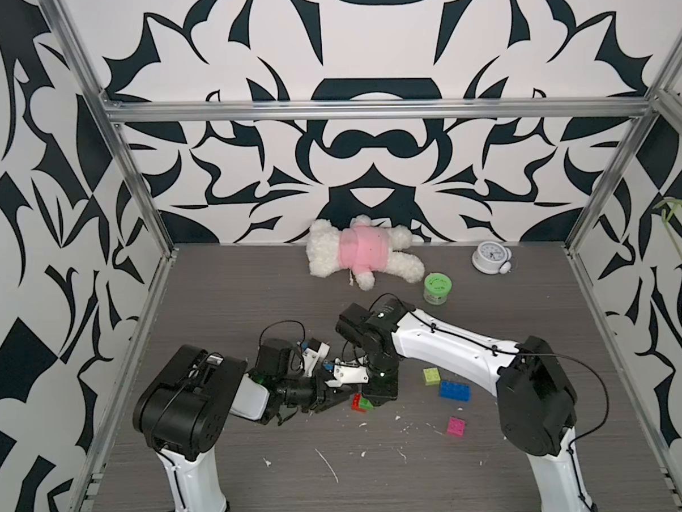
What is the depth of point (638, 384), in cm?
101.4
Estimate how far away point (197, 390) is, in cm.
58.1
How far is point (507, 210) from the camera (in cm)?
118.9
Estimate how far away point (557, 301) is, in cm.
113.7
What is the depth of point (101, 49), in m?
0.86
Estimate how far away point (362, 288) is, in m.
1.12
